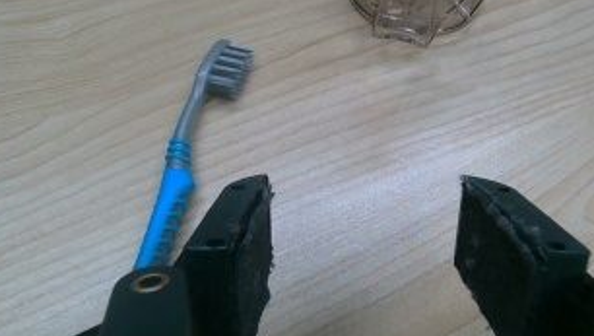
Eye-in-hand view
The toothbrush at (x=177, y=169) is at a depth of 5.8 in.
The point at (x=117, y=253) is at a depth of 5.6 in.
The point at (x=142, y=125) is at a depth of 6.8 in.
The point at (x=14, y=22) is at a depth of 8.1 in.
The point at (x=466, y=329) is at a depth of 5.0 in.
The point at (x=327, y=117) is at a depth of 6.8 in.
